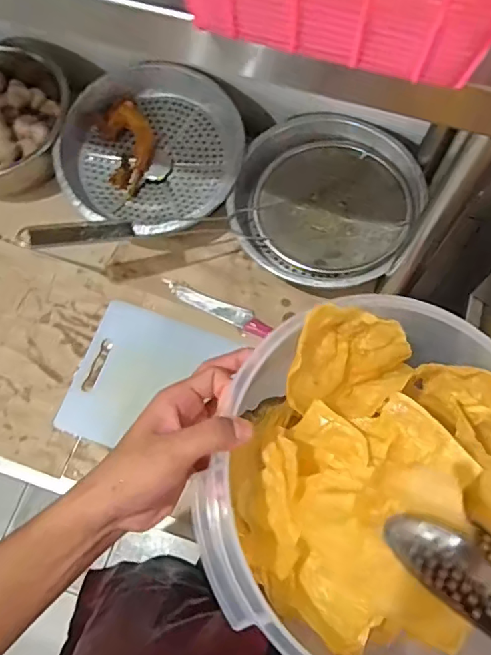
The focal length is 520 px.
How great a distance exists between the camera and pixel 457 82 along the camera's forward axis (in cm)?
31.5

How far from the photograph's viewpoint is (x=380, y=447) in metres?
0.378

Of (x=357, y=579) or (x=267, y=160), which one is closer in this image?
(x=357, y=579)

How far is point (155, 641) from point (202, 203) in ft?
1.737

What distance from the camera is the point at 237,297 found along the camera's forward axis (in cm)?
75.3

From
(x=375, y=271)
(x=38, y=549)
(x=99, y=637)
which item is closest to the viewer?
(x=38, y=549)

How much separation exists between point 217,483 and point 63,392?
424 millimetres

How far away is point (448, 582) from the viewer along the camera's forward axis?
0.906ft

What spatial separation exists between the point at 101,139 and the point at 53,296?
0.793ft

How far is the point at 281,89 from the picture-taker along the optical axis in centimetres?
78.4

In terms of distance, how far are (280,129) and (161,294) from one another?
0.291 metres

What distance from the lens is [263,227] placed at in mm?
722

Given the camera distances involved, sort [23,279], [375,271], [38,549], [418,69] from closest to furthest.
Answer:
[418,69], [38,549], [375,271], [23,279]

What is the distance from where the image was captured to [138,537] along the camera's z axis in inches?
55.36

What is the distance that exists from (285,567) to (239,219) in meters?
0.497

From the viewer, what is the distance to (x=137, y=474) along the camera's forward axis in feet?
1.110

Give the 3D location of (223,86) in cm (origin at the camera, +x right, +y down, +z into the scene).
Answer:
(-3.0, -33.6, 72.4)

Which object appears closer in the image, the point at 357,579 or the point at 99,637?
the point at 357,579

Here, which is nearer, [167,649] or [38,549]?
[38,549]

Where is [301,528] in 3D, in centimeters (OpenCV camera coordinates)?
(3.7, 13.3, 34.2)

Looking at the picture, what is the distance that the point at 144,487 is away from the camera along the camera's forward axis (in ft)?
1.102

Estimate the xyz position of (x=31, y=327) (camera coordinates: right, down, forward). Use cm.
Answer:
(-30.4, 0.0, 73.6)

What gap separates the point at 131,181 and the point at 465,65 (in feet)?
1.796
